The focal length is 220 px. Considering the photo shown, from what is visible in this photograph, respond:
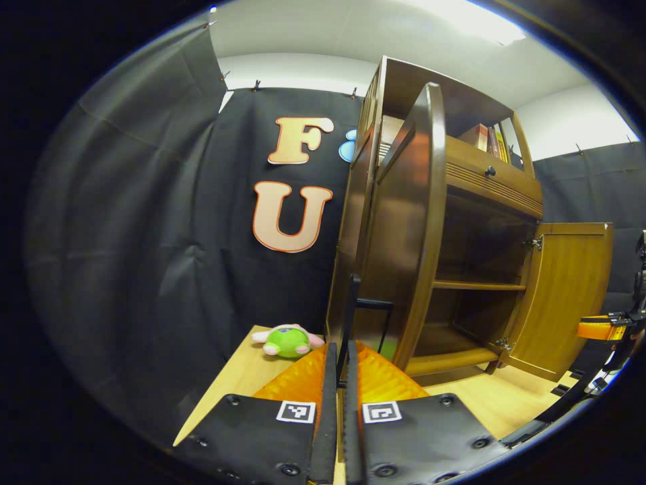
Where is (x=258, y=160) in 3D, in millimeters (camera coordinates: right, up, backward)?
(-297, 419, -885)

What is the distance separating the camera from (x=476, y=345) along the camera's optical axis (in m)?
0.549

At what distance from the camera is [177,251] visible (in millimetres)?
717

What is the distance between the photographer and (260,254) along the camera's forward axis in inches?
35.90

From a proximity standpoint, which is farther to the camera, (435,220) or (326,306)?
(326,306)

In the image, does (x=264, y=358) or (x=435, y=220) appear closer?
(x=435, y=220)

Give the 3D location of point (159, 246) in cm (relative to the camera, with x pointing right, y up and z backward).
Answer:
(-60.2, -1.4, -62.5)

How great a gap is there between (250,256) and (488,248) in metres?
0.990

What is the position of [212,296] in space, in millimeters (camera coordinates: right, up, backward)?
(-510, -271, -865)

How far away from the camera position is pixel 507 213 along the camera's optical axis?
1.365ft

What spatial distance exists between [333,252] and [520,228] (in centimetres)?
72.1

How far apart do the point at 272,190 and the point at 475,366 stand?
1126 mm

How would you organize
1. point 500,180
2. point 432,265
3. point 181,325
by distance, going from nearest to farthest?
point 432,265 → point 500,180 → point 181,325

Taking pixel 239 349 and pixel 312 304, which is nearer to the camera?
pixel 239 349

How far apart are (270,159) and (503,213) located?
909 mm

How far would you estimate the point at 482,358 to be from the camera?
0.447 meters

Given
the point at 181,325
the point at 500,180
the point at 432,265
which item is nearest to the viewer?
the point at 432,265

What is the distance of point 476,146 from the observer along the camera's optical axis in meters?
0.551

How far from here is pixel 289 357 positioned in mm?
576

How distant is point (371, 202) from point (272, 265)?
0.638 meters

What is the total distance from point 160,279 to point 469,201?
102.0 centimetres

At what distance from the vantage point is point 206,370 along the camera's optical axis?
73.1 cm

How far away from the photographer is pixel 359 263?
38.7 centimetres
